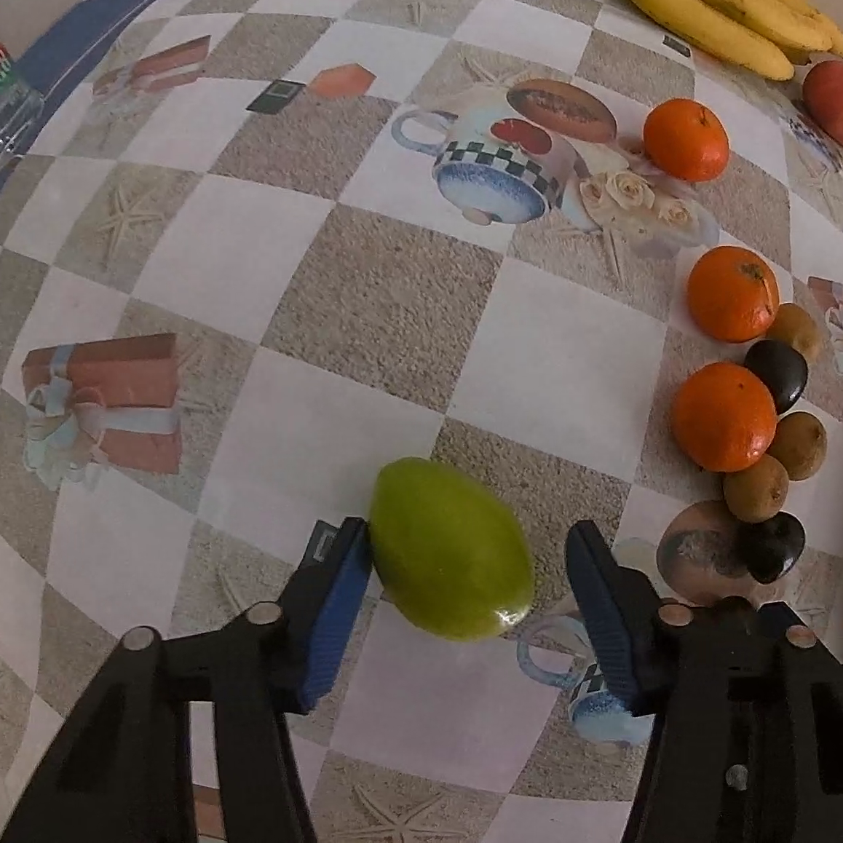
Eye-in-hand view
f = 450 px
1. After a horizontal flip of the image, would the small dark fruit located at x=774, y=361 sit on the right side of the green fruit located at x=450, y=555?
No.
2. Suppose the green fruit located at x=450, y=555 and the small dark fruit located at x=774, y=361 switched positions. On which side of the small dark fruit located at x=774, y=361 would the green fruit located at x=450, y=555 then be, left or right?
Right.
